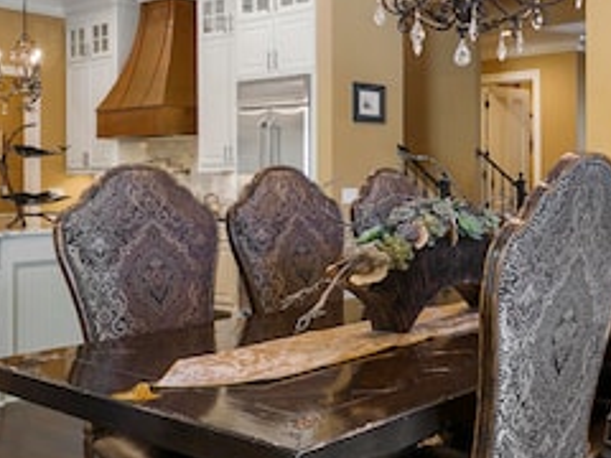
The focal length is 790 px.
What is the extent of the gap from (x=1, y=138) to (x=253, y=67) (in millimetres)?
3529

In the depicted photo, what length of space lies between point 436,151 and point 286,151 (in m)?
1.46

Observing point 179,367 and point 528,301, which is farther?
point 179,367

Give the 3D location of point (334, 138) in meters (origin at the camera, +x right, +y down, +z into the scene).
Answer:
(0.23, -0.65, 5.77)

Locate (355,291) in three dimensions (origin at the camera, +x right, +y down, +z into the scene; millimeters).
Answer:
(145, 167, 2192)

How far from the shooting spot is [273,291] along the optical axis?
286 centimetres

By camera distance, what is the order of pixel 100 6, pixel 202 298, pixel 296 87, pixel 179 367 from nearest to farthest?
pixel 179 367 → pixel 202 298 → pixel 296 87 → pixel 100 6

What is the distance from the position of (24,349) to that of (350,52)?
9.19 ft

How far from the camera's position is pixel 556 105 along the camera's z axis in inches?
367

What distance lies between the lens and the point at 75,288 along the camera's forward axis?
8.09 ft

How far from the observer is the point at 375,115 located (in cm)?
598

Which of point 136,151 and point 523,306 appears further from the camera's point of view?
point 136,151

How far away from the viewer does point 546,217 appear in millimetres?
1358

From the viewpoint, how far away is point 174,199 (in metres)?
2.71

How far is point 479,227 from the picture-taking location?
211cm

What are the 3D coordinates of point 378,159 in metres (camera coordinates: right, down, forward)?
(0.57, -0.54, 6.06)

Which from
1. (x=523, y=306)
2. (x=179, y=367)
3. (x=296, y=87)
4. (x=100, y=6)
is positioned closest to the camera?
(x=523, y=306)

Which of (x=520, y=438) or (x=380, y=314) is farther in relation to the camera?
(x=380, y=314)

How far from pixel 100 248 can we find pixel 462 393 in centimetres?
126

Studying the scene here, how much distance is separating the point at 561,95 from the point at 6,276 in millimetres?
6722

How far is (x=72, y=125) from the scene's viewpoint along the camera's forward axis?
9.01 meters

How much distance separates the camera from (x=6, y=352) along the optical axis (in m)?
4.86

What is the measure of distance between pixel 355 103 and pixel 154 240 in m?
3.46
